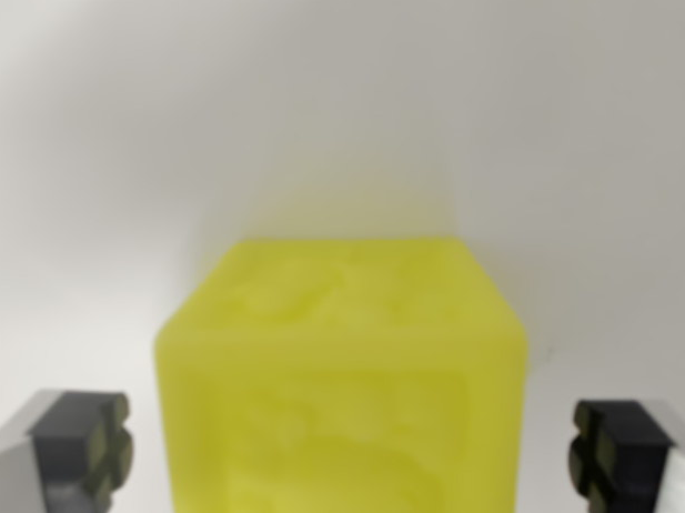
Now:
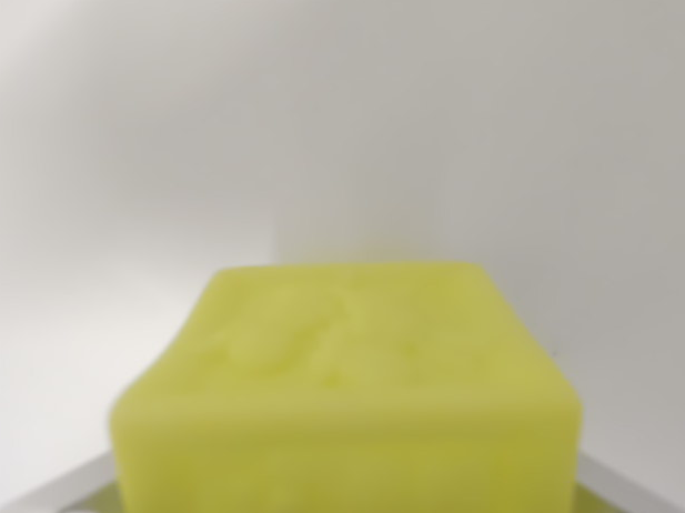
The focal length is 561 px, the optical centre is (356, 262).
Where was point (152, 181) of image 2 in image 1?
[152, 178]
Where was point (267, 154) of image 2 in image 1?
[265, 152]
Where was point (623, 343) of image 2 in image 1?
[618, 341]
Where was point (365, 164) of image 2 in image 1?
[363, 162]
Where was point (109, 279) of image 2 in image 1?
[108, 275]
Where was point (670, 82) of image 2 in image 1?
[665, 82]
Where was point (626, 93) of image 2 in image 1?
[622, 93]
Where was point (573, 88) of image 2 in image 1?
[569, 87]
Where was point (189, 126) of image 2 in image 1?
[188, 123]
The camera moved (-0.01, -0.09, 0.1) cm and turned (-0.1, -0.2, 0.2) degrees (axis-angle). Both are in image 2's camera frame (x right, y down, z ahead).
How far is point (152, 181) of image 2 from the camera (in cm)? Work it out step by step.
Same point in image 1: (152, 178)
Lens distortion: small
With the camera's turn undone = (152, 178) rotated by (0.1, 0.2, -0.2) degrees = (154, 178)
Disparity in y = 178 - 181 = -3 px, too small to triangulate
Depth ≈ 12.4 cm
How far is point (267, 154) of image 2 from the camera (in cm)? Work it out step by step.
Same point in image 1: (265, 152)
Lens distortion: small
With the camera's turn undone = (265, 152) rotated by (0.1, 0.2, -0.2) degrees = (267, 151)
Disparity in y = 151 - 154 = -3 px, too small to triangulate
Depth ≈ 12.2 cm
